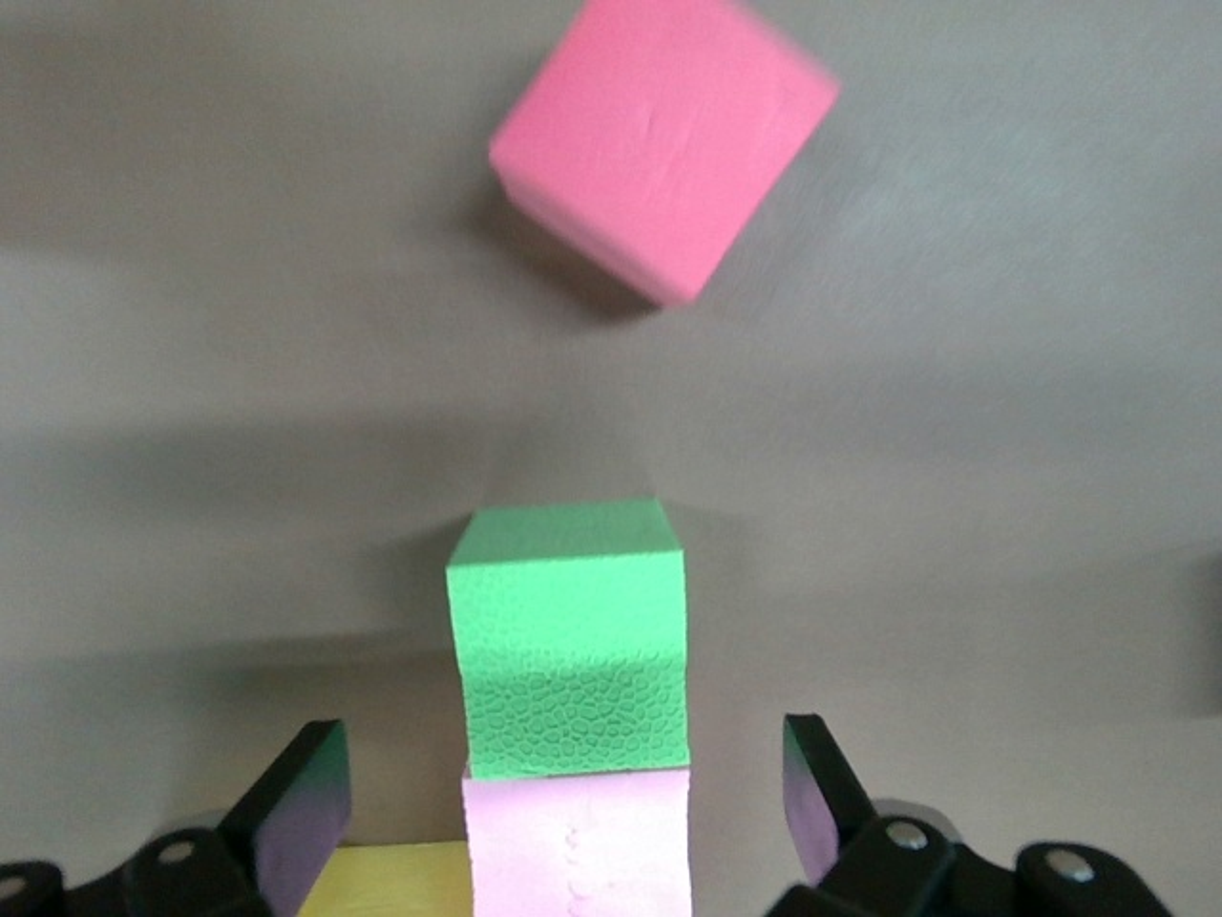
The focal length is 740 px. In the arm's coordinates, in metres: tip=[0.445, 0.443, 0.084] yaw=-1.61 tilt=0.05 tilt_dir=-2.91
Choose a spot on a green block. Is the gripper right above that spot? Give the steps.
Green block: pixel (566, 593)
Spot straight below the gripper: (571, 677)
Gap right in the picture: about 0.000 m
Gap up in the picture: about 0.023 m
Picture right, in the arm's axes = (cos(yaw), sin(yaw)) = (cos(-1.61), sin(-1.61)) = (-0.039, -0.999)
Picture up, in the arm's axes = (-sin(yaw), cos(yaw)) = (0.999, -0.039)
Move = gap right * picture right + gap up * picture up = 0.000 * (-0.039, -0.999) + 0.023 * (0.999, -0.039) = (0.023, -0.001) m
Goal = tip + move = (0.445, 0.443) + (0.023, -0.001) = (0.468, 0.442) m
Distance to move = sqrt(0.023^2 + (-0.001)^2) = 0.023 m
Lined up (within 0.02 m)? 0.023 >= 0.02, so no
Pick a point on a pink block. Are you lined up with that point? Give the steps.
Pink block: pixel (652, 134)
Spot straight below the gripper: (571, 677)
Gap right in the picture: about 0.022 m
Gap up in the picture: about 0.131 m
Picture right, in the arm's axes = (cos(yaw), sin(yaw)) = (cos(-1.61), sin(-1.61)) = (-0.039, -0.999)
Picture up, in the arm's axes = (-sin(yaw), cos(yaw)) = (0.999, -0.039)
Move = gap right * picture right + gap up * picture up = 0.022 * (-0.039, -0.999) + 0.131 * (0.999, -0.039) = (0.130, -0.027) m
Goal = tip + move = (0.445, 0.443) + (0.130, -0.027) = (0.575, 0.416) m
Distance to move = sqrt(0.130^2 + (-0.027)^2) = 0.133 m
Lined up (within 0.02 m)? 0.133 >= 0.02, so no
